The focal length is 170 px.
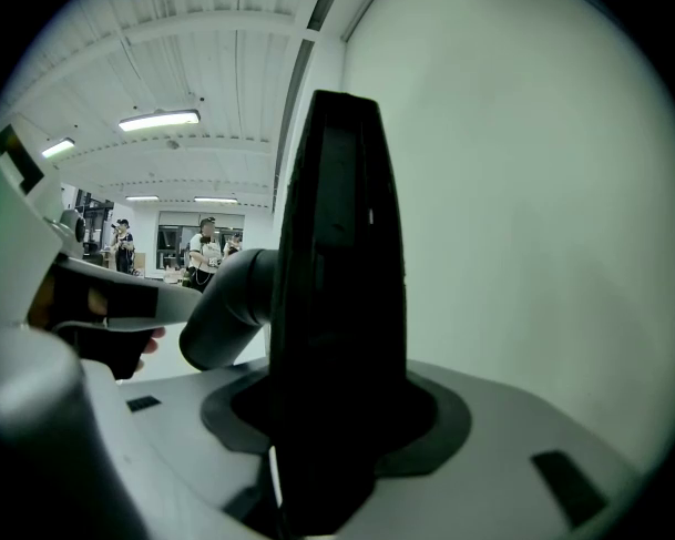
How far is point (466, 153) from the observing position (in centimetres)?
14.3

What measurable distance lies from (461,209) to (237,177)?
4.62 metres

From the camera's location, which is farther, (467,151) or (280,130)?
(280,130)

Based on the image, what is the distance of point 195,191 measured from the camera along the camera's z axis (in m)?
3.42

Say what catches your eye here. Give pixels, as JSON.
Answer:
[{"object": "ribbed white ceiling", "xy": [204, 63]}]

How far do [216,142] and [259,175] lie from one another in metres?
1.43

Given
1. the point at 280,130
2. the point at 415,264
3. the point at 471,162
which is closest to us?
the point at 471,162

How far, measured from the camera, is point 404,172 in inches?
9.91

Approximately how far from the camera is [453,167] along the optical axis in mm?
162

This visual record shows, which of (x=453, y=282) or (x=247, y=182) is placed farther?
(x=247, y=182)

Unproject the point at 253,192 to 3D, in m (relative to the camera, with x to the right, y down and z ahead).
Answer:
(-2.195, -2.027, 3.860)

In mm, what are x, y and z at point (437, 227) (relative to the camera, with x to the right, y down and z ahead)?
(127, -53, 191)

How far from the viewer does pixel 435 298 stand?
18.9cm

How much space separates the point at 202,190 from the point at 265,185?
69.38 inches

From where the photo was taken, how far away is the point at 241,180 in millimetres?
3485

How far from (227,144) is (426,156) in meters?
3.16

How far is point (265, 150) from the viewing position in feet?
7.33

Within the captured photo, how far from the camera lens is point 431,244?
20.0 centimetres
